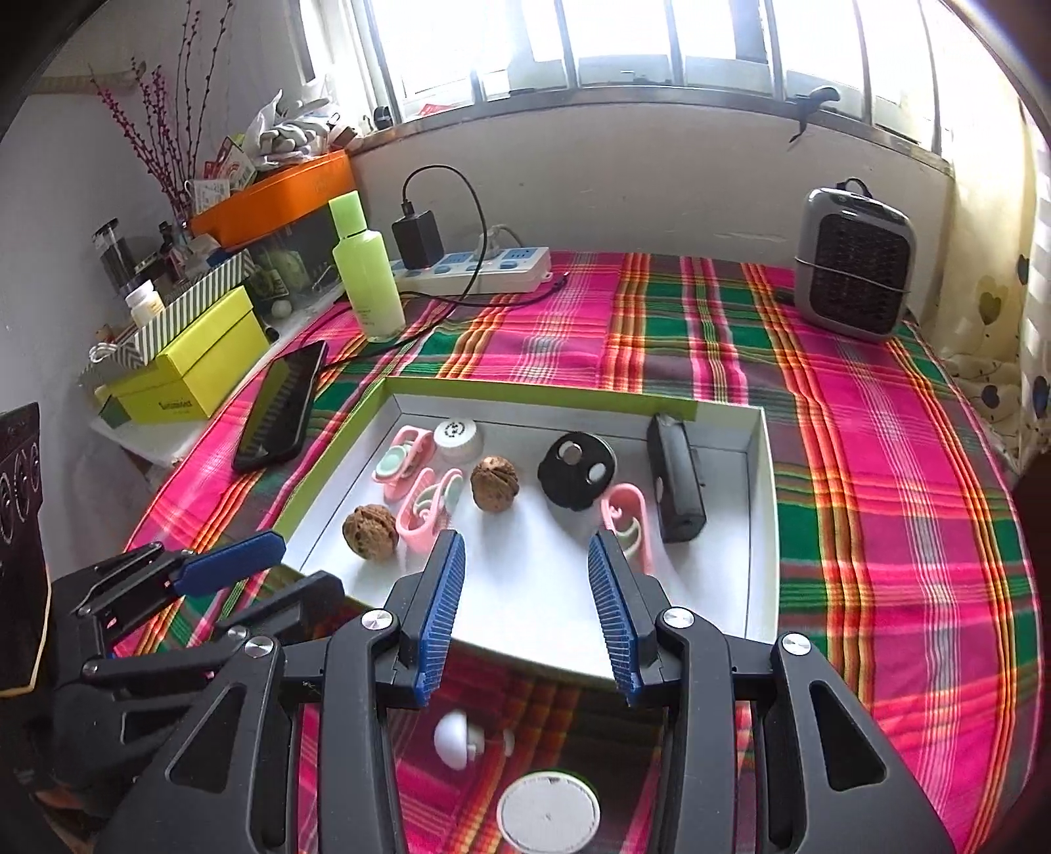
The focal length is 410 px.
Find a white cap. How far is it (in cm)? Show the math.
Position in the image: (458, 437)
Endpoints: (452, 418), (466, 463)
Apparent span = √((466 − 452)² + (463 − 418)²) = 47 px
Actual span ≈ 2.8 cm
Depth = focal length × actual span / apparent span = 410 × 2.8 / 47 = 24.4 cm
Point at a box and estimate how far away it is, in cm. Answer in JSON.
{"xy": [195, 372], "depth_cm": 33.7}
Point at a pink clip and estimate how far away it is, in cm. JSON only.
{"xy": [622, 505], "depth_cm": 19.2}
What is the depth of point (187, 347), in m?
0.321
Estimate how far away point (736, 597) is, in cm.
15.8
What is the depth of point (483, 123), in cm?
44.0
